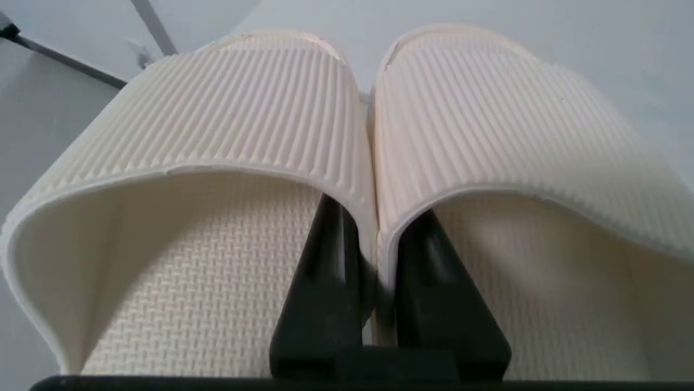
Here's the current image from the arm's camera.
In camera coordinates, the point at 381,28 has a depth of 38.9 cm.
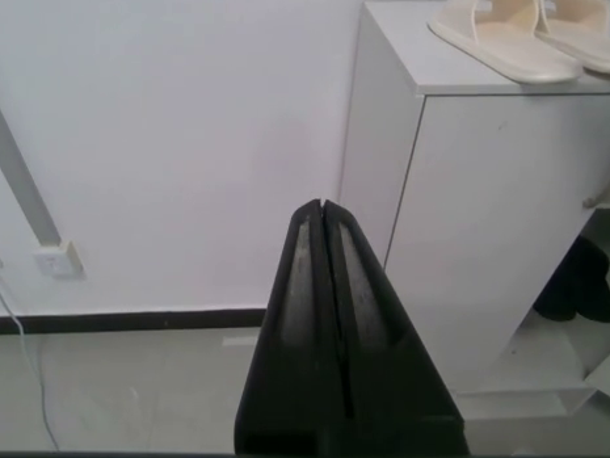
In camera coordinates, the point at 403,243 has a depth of 48.1 cm.
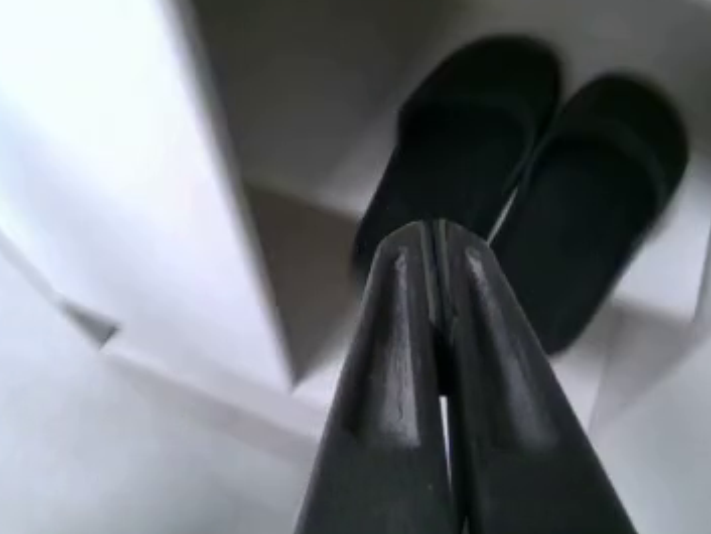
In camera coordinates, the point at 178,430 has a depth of 71.0 cm.
